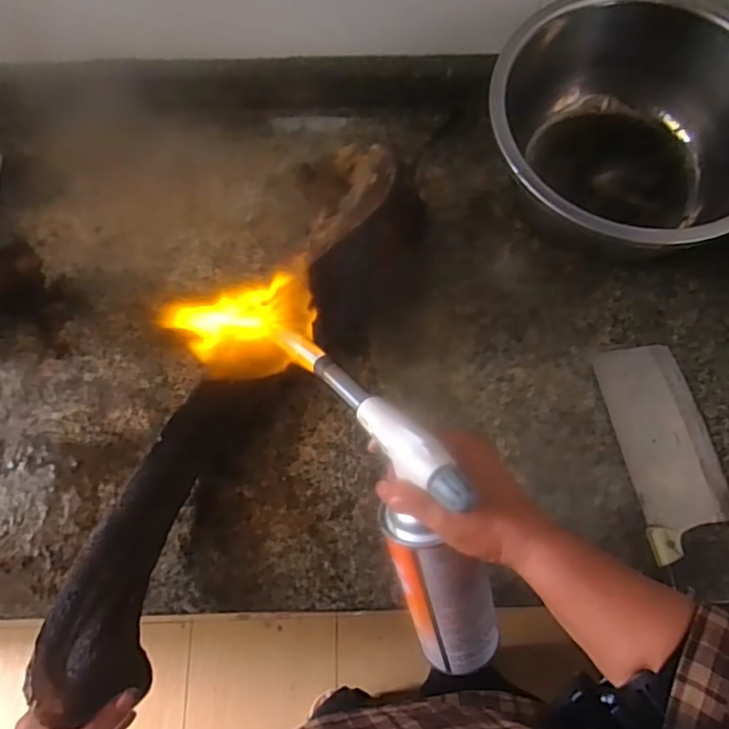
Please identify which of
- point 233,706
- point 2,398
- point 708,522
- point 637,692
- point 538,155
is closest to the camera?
point 637,692

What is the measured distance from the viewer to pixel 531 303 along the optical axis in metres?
0.62

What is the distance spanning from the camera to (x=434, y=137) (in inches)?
27.81

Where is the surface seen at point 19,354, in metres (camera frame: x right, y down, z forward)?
(-0.350, -0.009, 0.620)

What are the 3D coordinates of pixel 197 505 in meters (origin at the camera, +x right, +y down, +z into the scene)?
(-0.156, 0.133, 0.554)

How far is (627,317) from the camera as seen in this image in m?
0.61

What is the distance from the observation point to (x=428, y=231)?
0.65 metres

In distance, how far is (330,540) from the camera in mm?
536

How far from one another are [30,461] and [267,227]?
0.34 m

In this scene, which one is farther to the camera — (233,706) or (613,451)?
(233,706)

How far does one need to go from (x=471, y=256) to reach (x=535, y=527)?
0.37 metres

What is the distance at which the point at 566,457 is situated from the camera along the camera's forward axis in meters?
0.56

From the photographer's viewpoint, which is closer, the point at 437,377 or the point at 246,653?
the point at 437,377

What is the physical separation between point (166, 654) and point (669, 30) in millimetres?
1280

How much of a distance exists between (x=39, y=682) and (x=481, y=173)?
0.63 m

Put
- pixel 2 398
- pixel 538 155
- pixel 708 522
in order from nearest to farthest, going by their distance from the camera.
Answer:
pixel 708 522 < pixel 2 398 < pixel 538 155

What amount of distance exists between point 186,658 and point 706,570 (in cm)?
101.6

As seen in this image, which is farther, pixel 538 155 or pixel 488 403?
pixel 538 155

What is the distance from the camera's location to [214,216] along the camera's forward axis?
26.80 inches

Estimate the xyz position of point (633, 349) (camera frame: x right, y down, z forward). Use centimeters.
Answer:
(27.8, -1.5, 59.1)

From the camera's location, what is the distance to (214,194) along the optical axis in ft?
2.27

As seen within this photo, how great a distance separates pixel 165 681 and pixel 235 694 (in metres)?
0.14

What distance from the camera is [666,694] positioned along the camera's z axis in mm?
295
